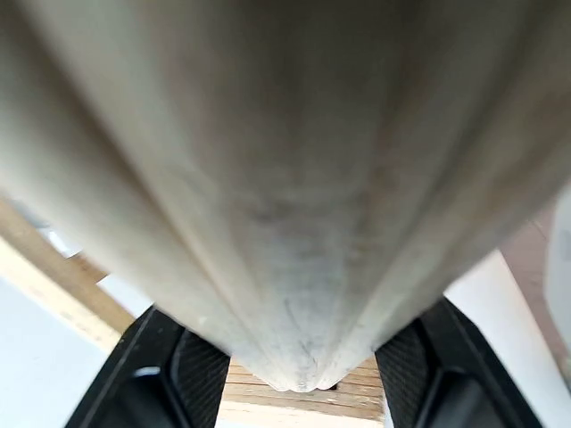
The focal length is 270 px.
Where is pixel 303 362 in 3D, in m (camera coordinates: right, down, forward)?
(0.003, 0.035, 0.073)

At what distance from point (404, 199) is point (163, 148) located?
35 millimetres

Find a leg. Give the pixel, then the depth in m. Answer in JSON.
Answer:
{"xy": [294, 197], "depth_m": 0.040}

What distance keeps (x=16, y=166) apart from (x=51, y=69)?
0.01 meters

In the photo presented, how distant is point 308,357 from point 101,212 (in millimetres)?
57

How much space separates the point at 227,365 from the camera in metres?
0.08

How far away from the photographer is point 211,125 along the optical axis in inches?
1.31

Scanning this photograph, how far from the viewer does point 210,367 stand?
6.9 centimetres

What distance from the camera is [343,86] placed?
31 millimetres

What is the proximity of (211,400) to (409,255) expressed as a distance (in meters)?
0.06

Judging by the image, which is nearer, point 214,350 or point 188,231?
point 188,231

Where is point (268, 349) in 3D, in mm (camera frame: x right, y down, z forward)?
(-6, 30, 69)

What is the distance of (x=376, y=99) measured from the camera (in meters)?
0.03

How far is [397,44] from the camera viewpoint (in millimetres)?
29

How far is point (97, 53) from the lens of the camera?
30 mm

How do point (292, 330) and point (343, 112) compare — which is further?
point (292, 330)

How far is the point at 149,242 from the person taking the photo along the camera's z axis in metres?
0.05
